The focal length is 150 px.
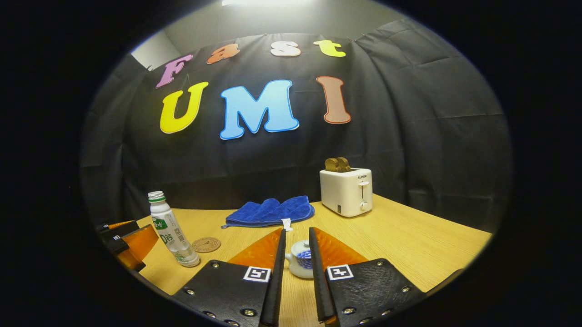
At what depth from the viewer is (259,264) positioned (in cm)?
7.4

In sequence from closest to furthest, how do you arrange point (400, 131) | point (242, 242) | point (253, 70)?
1. point (242, 242)
2. point (400, 131)
3. point (253, 70)

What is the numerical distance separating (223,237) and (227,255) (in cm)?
10.9

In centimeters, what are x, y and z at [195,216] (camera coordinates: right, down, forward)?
(-44.4, 26.0, 52.6)

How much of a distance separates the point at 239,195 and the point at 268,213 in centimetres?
24.4

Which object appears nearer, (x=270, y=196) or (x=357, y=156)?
(x=270, y=196)

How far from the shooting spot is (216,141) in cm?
61.7

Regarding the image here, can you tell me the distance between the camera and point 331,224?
0.409 m

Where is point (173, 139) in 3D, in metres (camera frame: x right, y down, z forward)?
(-0.638, -0.171, 0.577)

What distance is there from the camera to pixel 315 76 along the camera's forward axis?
69.3 cm

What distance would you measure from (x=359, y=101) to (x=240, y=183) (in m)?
0.848

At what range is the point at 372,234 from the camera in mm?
296

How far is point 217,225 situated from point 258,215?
169mm

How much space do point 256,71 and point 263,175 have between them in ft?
2.189

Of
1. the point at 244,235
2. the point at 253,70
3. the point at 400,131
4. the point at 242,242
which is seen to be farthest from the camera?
the point at 253,70

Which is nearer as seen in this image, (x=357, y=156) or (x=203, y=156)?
(x=203, y=156)

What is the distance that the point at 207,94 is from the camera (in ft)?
1.963

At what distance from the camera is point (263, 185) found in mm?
656

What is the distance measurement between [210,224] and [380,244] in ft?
1.848

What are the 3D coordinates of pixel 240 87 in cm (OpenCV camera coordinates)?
(-27.0, -47.2, 62.1)

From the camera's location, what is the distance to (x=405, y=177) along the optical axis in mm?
551

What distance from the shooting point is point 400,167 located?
0.574 meters

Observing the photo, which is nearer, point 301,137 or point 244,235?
point 244,235
